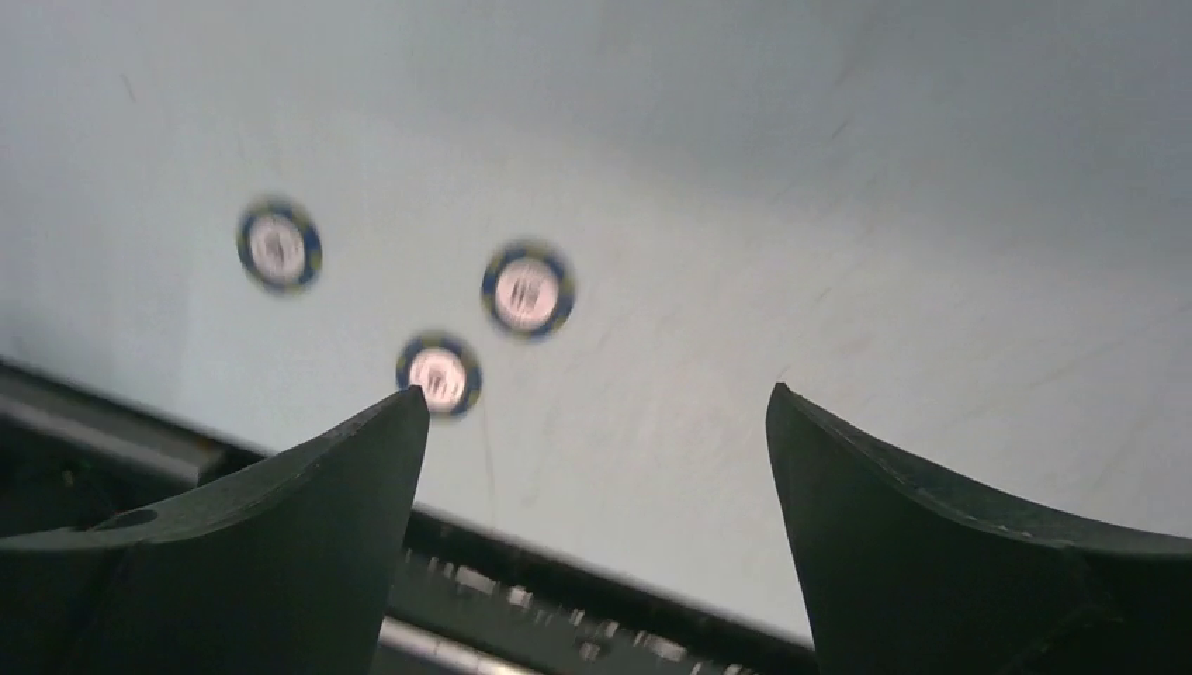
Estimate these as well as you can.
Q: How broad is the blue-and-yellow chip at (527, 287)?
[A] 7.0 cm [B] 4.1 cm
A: B
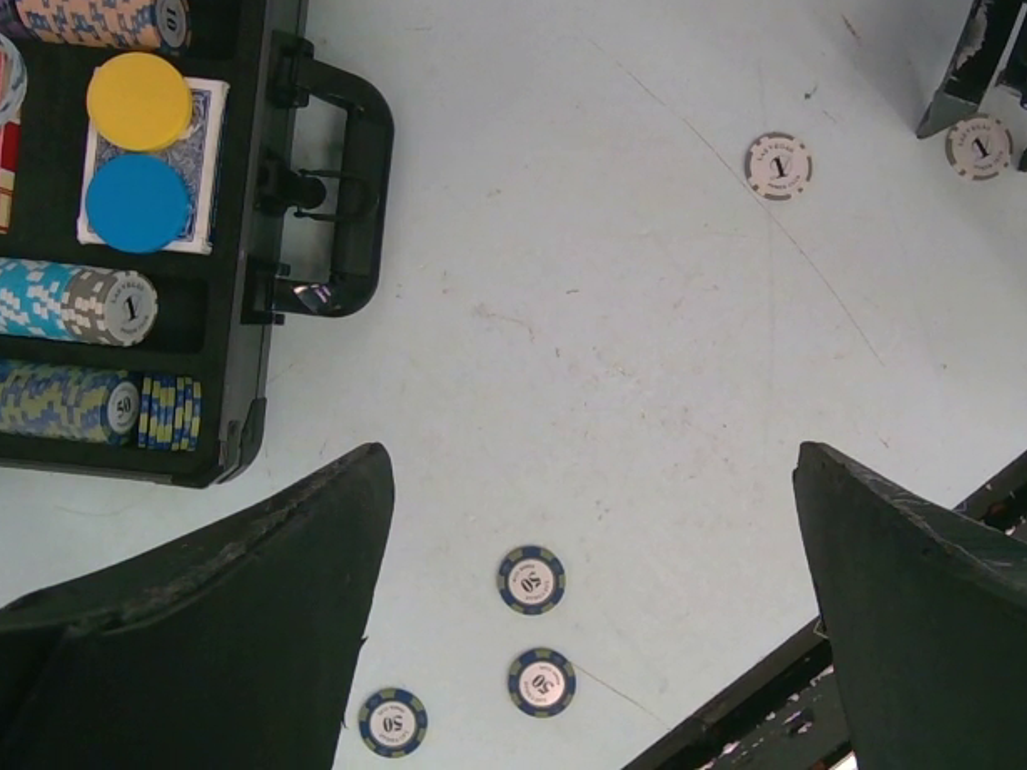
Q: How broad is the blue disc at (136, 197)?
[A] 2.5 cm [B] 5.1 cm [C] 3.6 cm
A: B
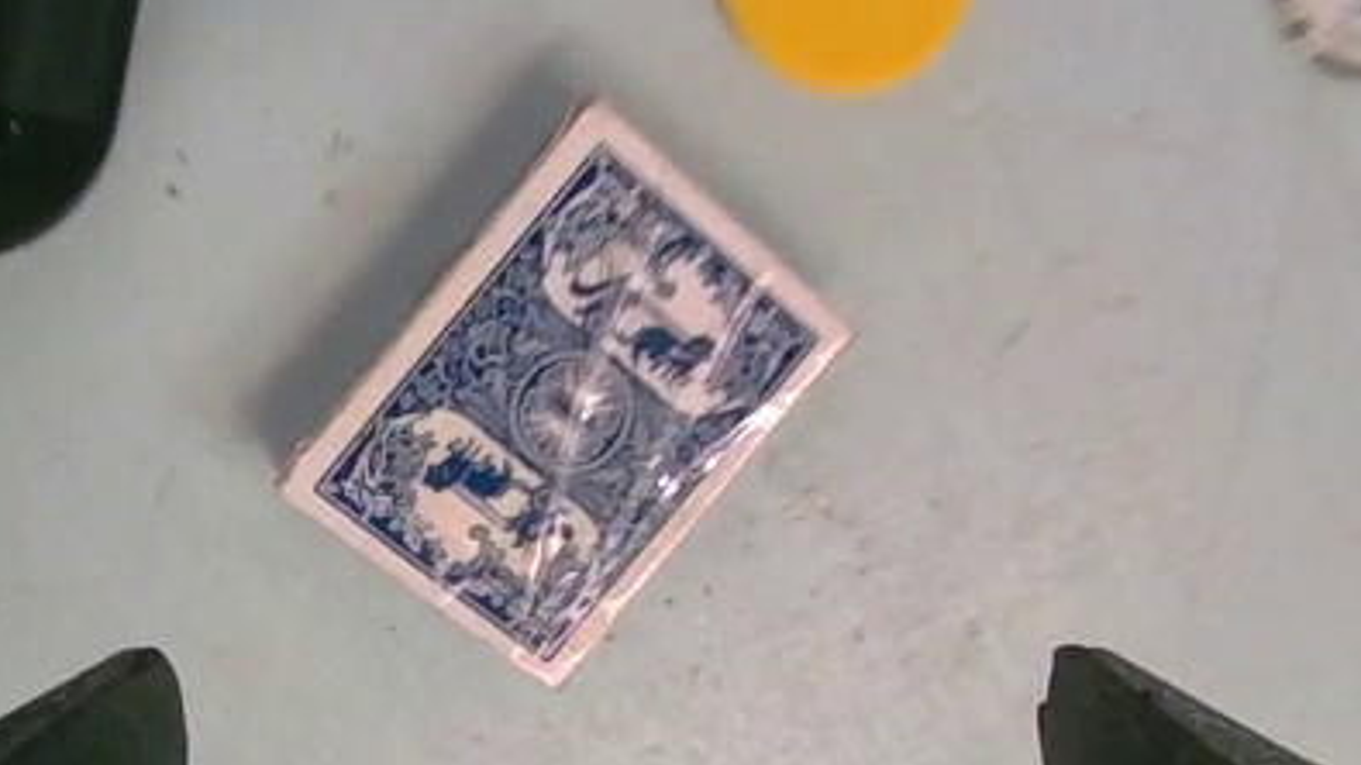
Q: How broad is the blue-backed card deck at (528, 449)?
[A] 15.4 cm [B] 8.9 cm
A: B
